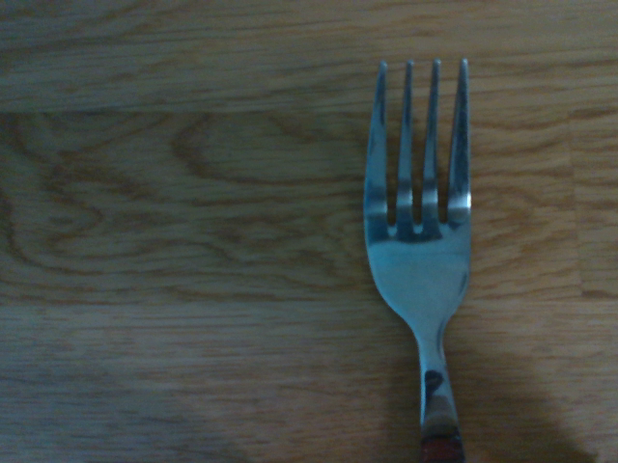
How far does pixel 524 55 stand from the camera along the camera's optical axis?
0.526 ft

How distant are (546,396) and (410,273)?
0.153 feet

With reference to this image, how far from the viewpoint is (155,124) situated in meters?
0.157

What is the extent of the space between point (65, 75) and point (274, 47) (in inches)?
2.23

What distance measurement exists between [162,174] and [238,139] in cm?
2.2

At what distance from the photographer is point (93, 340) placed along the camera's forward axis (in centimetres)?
15.0

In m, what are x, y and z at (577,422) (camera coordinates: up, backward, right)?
(-0.050, -0.149, 0.067)

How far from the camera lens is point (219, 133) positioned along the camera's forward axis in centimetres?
15.7

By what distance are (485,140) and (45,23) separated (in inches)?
4.82

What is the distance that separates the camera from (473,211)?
0.155 meters

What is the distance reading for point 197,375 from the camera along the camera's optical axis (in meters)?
0.149

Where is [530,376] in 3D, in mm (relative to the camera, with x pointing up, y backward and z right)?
(-38, -150, 56)

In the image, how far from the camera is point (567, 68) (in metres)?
0.160

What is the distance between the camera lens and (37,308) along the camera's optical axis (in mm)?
151

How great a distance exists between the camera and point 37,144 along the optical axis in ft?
0.512

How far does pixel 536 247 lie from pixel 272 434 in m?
0.083

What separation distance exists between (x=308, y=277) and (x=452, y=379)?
0.045m

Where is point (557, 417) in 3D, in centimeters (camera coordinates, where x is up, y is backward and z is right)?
(-4.8, -14.9, 6.2)
